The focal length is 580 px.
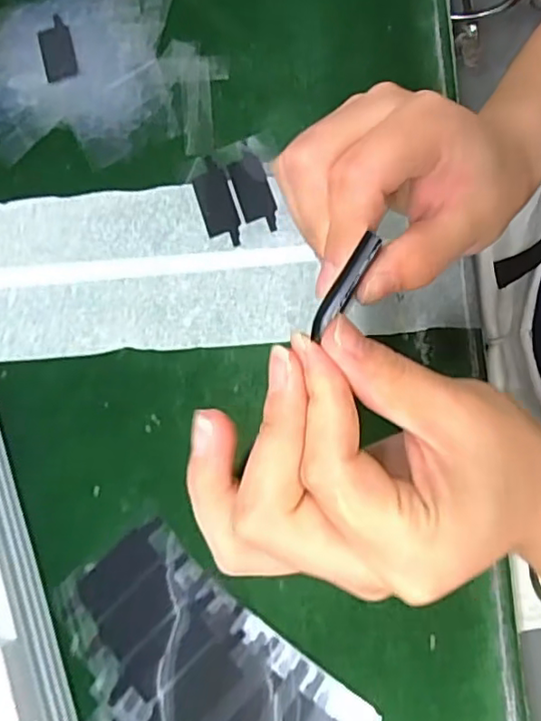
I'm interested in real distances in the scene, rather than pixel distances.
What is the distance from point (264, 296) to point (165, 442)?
0.084 m

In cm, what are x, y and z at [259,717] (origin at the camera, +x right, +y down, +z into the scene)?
(0.4, 14.5, 29.5)

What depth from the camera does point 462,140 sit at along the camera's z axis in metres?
0.178

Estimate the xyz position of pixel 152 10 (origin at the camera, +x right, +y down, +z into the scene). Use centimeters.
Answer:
(-6.9, -21.7, 34.5)

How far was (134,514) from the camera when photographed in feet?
1.056

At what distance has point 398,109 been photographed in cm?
17.8

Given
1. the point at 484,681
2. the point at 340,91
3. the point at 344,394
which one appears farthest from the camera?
the point at 340,91

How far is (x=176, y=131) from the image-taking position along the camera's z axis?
33.7cm

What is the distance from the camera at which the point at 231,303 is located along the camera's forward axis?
12.56 inches

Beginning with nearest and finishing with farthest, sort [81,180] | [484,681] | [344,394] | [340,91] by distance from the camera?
[344,394], [484,681], [340,91], [81,180]

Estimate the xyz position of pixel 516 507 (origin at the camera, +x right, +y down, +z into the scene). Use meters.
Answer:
(0.077, 0.043, 0.177)

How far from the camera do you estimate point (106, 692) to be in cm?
31.6

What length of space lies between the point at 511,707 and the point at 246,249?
24.3cm

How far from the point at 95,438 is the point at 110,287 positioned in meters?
0.077

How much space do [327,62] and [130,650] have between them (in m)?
0.308

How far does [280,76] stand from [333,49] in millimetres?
35

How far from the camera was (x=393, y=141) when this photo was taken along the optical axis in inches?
6.73

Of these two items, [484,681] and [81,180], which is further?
[81,180]

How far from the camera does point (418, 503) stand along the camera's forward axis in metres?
0.166

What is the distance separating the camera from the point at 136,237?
0.339 metres

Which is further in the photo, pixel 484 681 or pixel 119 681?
pixel 119 681

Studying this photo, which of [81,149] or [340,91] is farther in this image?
[81,149]

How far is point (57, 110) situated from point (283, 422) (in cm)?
28.0
